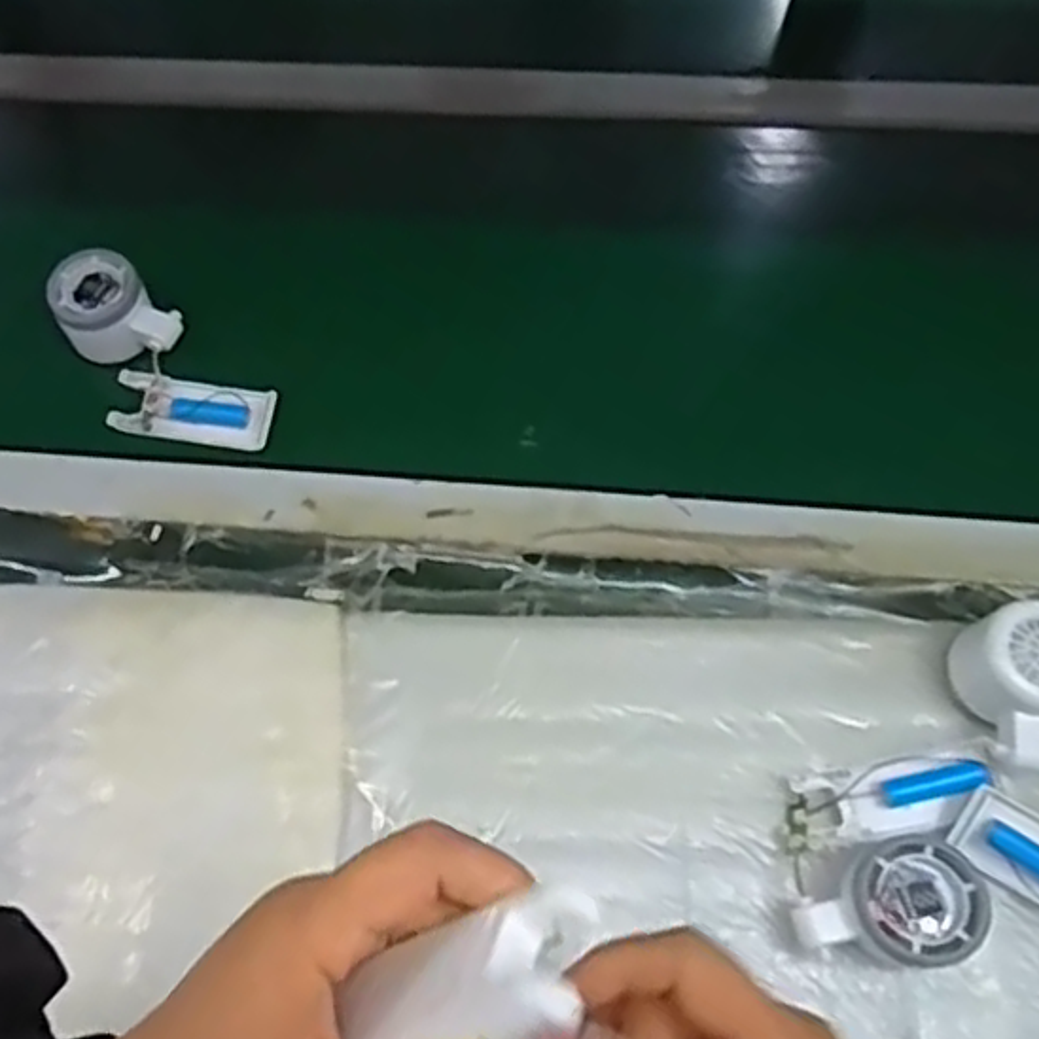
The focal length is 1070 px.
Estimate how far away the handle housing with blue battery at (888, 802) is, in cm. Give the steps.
Edge pixels: (785, 818), (992, 781)
Real span ≈ 10.8 cm
Span in the image = √((992 - 785)² + (818 - 781)²) = 210 px
Distance = focal length · real span / span in the image = 1070 · 10.8 / 210 = 55.0 cm
